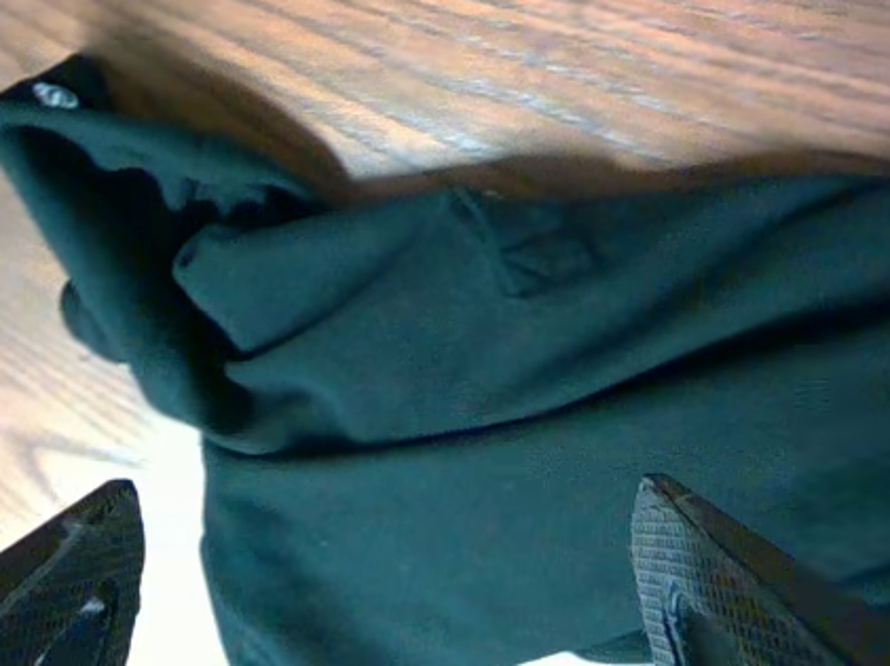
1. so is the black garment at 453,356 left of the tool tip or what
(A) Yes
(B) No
(B) No
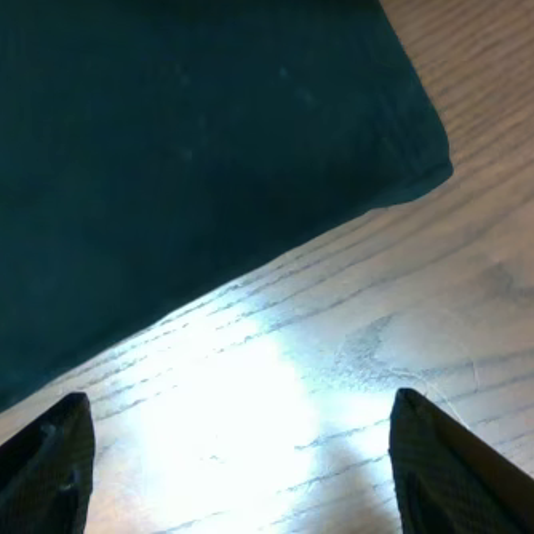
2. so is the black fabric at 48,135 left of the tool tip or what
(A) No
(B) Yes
(B) Yes
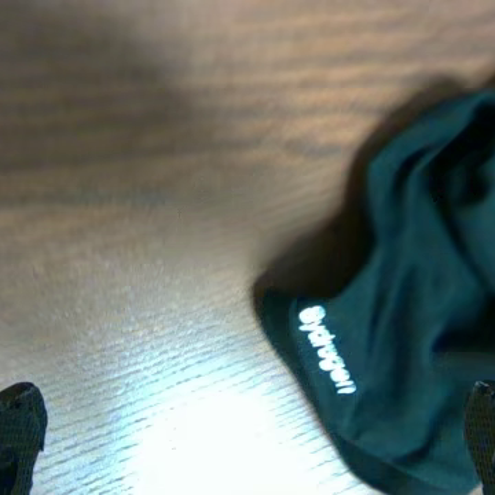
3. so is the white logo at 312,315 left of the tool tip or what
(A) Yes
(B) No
(B) No
